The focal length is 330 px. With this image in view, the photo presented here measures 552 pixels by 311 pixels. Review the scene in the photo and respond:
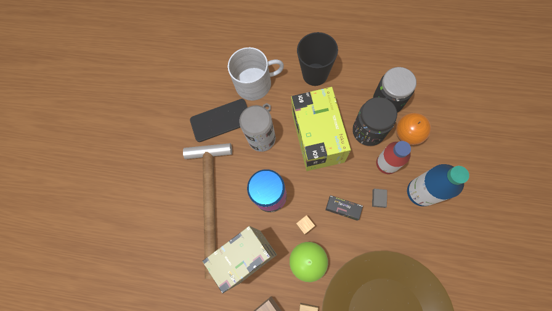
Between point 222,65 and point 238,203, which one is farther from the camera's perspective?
point 222,65

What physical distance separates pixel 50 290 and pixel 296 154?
619 millimetres

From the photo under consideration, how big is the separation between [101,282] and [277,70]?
623 millimetres

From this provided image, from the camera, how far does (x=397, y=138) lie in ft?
2.475

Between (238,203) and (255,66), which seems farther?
(255,66)

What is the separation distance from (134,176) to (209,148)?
0.195m

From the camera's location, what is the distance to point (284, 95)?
2.638 ft

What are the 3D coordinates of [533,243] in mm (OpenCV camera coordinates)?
(530, 181, 674)

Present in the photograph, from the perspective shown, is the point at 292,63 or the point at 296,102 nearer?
the point at 296,102

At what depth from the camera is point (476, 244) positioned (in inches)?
26.81

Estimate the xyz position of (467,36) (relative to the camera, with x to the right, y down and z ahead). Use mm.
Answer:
(476, -297, 813)

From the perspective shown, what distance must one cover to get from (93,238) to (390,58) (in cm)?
82.3

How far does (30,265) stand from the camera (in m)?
0.735

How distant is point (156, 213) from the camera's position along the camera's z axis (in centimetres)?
74.7

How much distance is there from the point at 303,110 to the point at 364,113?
0.124 meters

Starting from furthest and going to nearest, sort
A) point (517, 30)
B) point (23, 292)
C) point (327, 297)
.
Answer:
point (517, 30), point (23, 292), point (327, 297)

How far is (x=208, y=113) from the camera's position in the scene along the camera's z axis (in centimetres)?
79.7

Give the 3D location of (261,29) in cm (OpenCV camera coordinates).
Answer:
(-3.8, -33.2, 86.1)

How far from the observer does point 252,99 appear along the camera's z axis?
31.60 inches

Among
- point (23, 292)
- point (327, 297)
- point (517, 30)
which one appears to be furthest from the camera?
point (517, 30)

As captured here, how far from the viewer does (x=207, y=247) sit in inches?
27.29

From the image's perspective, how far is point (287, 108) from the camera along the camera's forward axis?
0.795m

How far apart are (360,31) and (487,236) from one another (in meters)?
0.557
